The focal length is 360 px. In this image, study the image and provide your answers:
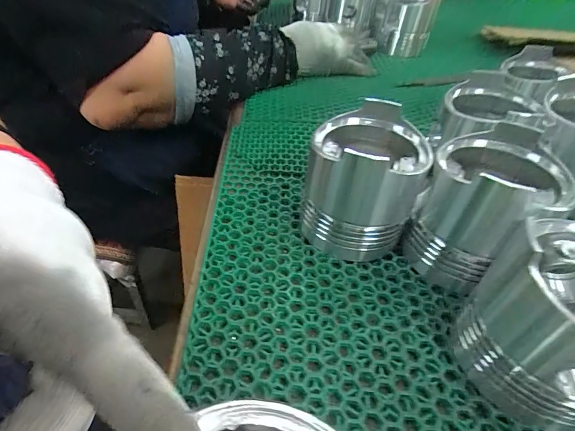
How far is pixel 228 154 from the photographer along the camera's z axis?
39.4 centimetres

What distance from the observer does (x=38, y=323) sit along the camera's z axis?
10.4 centimetres

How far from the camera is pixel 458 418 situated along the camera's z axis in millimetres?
211

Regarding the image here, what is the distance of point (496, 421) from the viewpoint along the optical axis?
0.21 metres

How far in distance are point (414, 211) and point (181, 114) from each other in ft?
1.07

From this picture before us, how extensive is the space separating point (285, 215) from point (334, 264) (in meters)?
0.07

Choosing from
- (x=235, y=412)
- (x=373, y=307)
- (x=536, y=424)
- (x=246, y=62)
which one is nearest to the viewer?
(x=235, y=412)

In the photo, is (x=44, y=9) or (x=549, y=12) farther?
(x=549, y=12)

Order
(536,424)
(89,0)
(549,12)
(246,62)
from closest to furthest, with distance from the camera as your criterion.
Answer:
(536,424) < (89,0) < (246,62) < (549,12)

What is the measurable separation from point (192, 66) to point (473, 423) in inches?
15.86

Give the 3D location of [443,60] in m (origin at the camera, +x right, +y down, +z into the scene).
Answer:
(0.317, -0.318, 0.771)

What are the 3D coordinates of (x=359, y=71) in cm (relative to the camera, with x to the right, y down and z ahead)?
(11.1, -22.8, 57.8)

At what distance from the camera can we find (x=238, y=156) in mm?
390

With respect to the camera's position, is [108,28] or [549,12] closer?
[108,28]

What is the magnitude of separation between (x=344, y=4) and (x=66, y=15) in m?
0.49

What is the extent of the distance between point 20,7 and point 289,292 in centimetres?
44.9

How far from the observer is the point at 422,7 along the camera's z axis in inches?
24.46

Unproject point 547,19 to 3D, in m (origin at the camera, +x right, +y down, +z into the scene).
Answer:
(0.786, -0.599, 1.181)

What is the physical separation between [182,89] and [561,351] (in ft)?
1.37

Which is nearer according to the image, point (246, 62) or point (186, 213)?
point (246, 62)

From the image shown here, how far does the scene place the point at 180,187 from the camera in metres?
0.56

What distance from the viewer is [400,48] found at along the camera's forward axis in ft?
2.17

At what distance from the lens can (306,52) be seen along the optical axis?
523 millimetres
